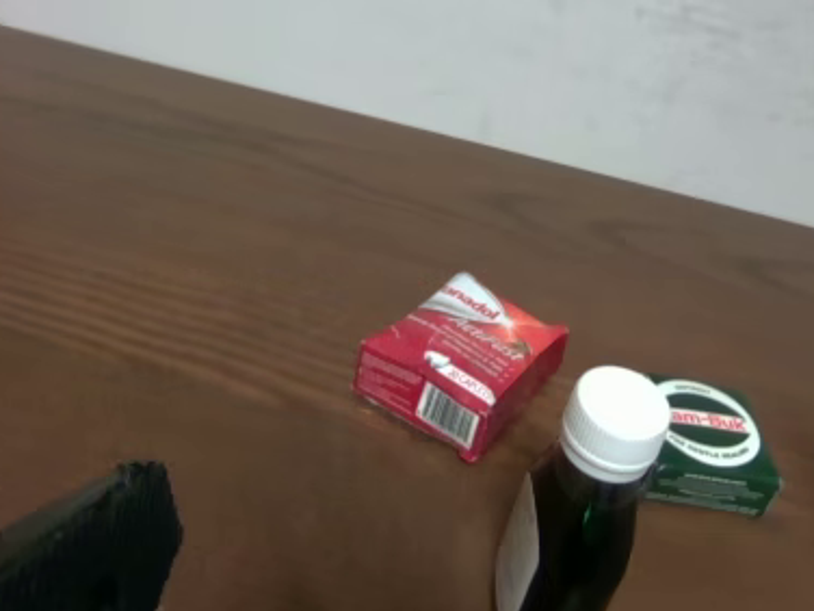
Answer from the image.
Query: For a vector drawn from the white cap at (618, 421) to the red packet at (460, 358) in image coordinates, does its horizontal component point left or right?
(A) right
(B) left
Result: B
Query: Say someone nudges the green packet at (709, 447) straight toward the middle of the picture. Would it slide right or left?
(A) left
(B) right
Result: A
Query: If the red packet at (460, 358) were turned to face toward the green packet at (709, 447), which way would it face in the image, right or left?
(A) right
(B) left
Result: A
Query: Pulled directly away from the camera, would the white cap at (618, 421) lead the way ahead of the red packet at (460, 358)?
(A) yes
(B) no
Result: B
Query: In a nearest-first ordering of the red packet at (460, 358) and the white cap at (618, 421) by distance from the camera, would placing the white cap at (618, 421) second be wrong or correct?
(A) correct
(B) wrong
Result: B
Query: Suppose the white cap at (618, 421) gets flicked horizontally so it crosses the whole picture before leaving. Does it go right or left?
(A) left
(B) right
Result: A
